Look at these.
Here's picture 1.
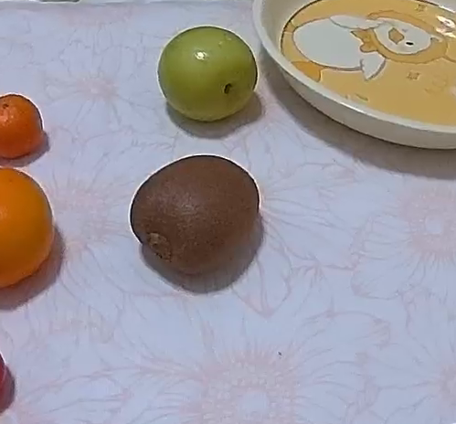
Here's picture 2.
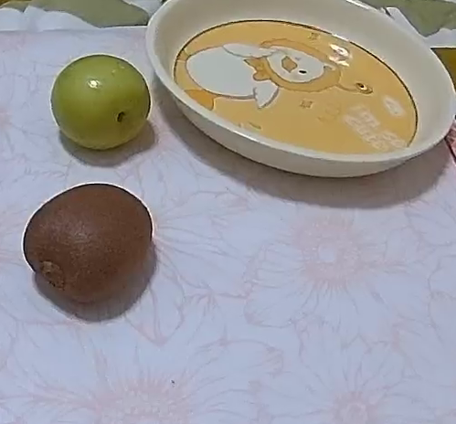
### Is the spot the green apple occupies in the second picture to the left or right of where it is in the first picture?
Left.

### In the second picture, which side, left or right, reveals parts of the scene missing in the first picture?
Right.

